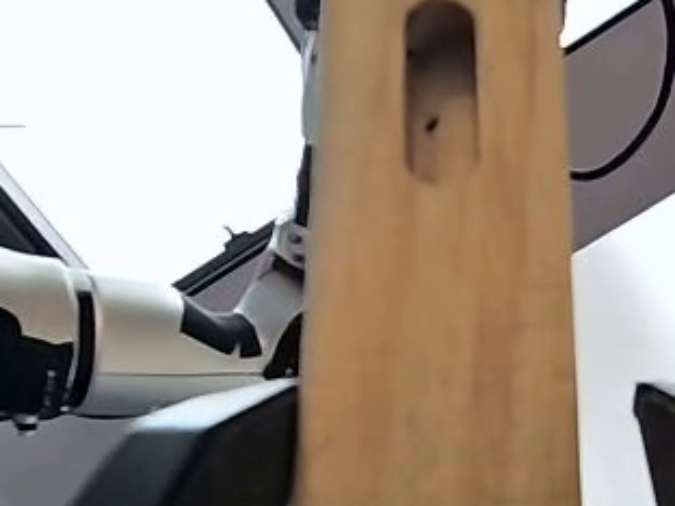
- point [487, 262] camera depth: 9.4 centimeters.
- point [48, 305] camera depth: 32.9 centimeters.
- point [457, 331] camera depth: 9.0 centimeters.
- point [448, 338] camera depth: 9.0 centimeters.
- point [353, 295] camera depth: 9.5 centimeters.
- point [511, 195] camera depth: 9.8 centimeters.
